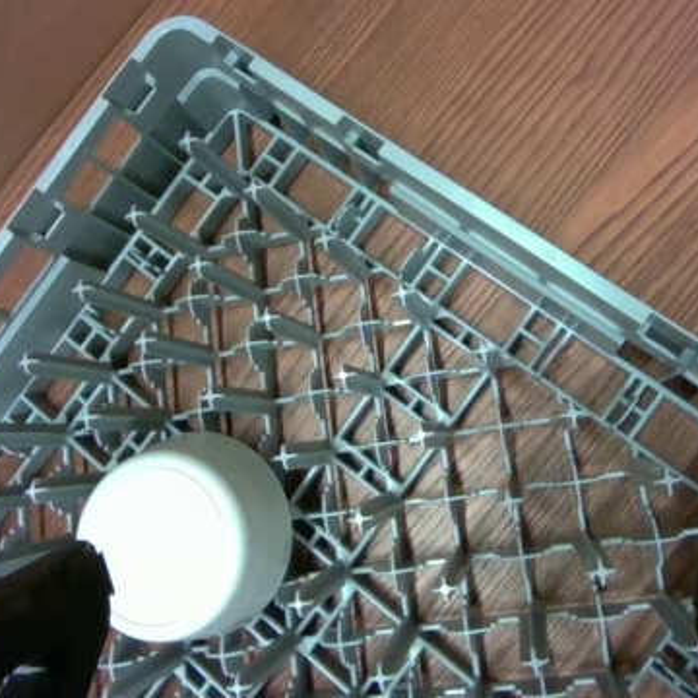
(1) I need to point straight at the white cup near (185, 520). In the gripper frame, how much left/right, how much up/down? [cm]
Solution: Left 11.4 cm, down 14.6 cm
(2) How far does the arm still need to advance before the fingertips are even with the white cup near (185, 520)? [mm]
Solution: Roughly 186 mm
